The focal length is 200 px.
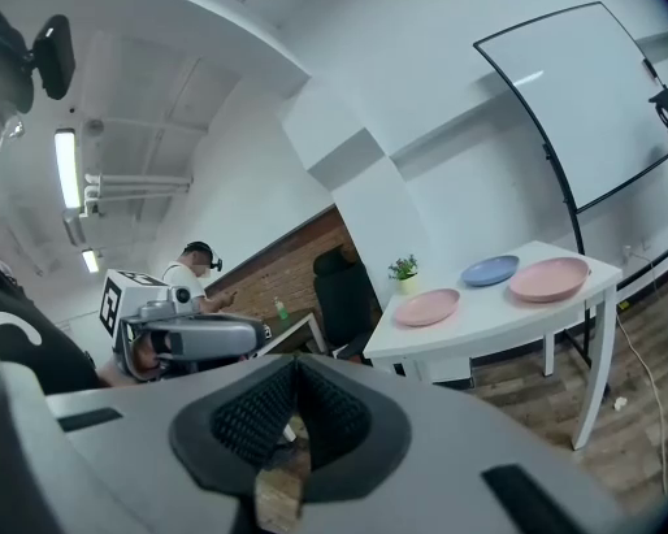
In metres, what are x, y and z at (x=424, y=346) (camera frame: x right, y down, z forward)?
(0.265, 0.227, 0.541)

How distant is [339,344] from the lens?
142.4cm

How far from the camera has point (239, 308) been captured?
7.539 ft

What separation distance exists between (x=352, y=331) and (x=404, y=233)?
0.712 metres

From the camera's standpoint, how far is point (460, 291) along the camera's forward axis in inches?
29.32

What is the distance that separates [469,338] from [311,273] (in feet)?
4.399

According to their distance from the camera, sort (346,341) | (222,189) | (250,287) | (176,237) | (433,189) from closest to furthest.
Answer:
1. (433,189)
2. (346,341)
3. (222,189)
4. (250,287)
5. (176,237)

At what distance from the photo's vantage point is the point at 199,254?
3.516 feet

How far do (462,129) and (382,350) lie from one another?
4.150 ft

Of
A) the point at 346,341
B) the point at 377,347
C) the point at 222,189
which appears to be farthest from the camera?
the point at 222,189

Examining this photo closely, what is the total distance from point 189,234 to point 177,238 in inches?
18.93

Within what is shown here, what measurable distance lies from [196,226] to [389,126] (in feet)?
7.899

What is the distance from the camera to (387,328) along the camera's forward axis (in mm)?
735

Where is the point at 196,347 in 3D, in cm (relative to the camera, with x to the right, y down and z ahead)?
(-11.1, 6.9, 13.3)

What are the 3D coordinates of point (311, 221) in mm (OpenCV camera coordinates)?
(-179, -367, 1554)

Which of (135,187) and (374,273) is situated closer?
(374,273)

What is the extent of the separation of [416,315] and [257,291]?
5.793ft

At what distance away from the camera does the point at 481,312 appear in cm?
53.8

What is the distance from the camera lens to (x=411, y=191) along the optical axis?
1.171m

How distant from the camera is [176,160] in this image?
6.164 feet

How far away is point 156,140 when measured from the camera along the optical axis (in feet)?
4.765

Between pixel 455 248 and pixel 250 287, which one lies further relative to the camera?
pixel 250 287
